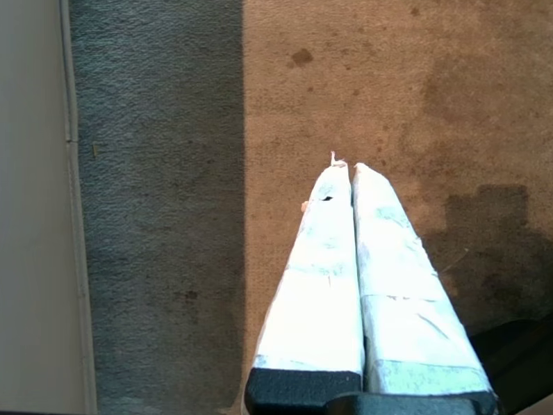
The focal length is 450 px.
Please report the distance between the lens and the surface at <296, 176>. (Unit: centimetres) Estimated at 56 centimetres.
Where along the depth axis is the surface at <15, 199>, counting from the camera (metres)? 0.32 metres, roughly.
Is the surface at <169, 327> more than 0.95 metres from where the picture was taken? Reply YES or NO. NO
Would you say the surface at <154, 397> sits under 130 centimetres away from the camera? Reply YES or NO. YES
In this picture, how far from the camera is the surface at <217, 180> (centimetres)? Looks like 57 centimetres.
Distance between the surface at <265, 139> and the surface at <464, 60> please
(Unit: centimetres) About 25 centimetres apart.
